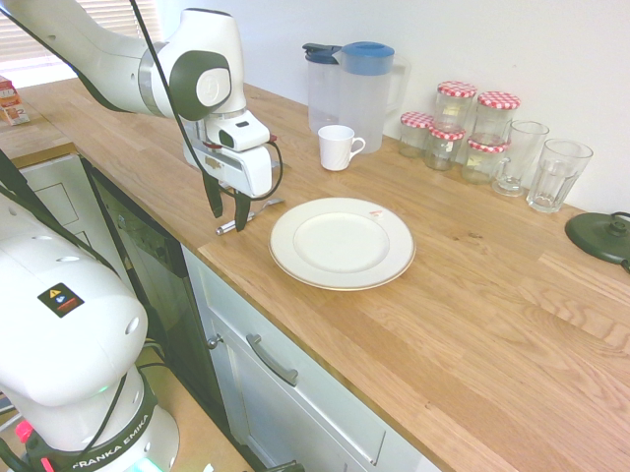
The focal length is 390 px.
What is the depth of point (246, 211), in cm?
68.1
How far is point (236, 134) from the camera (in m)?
0.565
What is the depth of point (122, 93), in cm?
48.8
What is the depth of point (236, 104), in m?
0.579
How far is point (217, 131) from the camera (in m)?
0.575
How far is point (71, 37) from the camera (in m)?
0.428
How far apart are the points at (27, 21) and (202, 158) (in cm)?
31.2
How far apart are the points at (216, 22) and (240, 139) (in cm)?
15.1
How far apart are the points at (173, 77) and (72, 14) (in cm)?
11.7
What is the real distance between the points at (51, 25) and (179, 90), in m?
0.134
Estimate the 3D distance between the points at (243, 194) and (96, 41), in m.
0.281
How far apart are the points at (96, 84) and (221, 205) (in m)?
0.303
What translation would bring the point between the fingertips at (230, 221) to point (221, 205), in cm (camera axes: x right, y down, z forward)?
-2.0, -3.3, 1.3
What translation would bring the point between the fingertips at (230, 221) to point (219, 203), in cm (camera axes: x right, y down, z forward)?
-2.4, -3.6, 0.6
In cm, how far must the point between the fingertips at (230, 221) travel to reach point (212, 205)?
4.7
